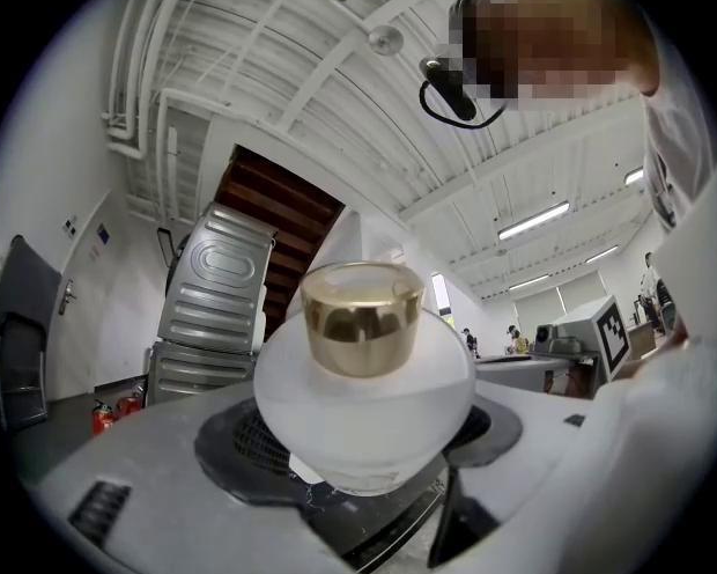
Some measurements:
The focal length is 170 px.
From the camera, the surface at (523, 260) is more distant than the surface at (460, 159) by 2.02 meters.
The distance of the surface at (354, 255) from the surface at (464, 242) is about 2.35 meters.
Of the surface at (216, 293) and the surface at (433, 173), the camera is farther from the surface at (433, 173).
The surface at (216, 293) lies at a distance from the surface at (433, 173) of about 2.24 meters.
